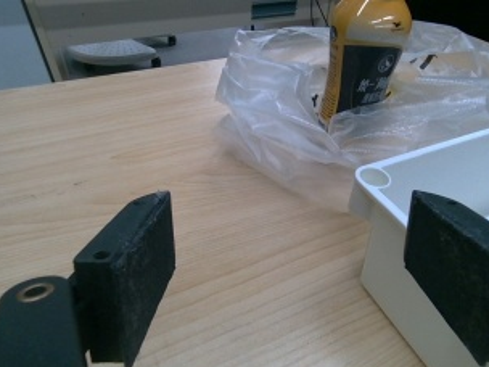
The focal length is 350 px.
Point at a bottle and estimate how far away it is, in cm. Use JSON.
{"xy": [359, 55], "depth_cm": 25.1}
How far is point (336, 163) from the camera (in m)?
0.22
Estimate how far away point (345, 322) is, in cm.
21.2
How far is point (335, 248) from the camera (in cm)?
25.3
